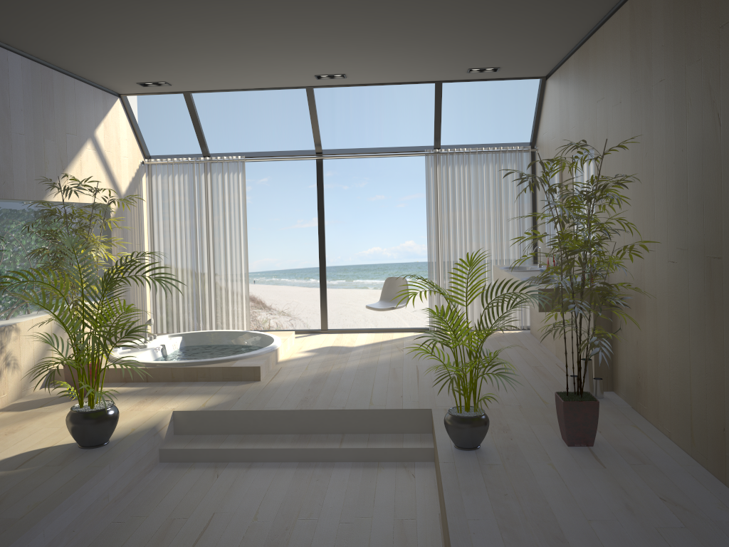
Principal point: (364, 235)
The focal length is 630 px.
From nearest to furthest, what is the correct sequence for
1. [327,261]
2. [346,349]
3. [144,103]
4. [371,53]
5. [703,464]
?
1. [703,464]
2. [371,53]
3. [346,349]
4. [144,103]
5. [327,261]

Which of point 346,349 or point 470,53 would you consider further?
point 346,349

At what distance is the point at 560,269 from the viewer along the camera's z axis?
11.6ft

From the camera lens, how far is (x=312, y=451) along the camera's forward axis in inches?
163

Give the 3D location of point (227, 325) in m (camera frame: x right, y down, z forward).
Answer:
(-1.61, 1.06, 7.41)

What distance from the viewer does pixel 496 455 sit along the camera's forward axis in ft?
11.4

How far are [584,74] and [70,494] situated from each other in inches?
184

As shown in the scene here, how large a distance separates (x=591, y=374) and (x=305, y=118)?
14.1 meters

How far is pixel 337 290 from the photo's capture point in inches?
696

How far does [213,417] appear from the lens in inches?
176

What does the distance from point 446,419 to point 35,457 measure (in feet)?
7.81

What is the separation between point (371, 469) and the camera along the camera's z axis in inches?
158

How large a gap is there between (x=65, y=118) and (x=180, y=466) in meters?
3.38

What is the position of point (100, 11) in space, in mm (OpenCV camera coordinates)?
(-1757, -1491, 4198)

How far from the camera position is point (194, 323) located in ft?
24.3

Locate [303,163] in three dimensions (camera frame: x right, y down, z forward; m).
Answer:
(-1.69, -2.01, 17.51)

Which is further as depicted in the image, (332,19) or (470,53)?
(470,53)

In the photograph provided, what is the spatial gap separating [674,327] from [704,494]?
37.4 inches

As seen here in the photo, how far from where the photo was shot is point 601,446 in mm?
3578

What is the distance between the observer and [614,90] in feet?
14.7

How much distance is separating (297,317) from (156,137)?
6078mm

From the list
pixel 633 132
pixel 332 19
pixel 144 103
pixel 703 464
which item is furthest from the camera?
pixel 144 103

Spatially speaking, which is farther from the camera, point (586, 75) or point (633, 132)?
point (586, 75)
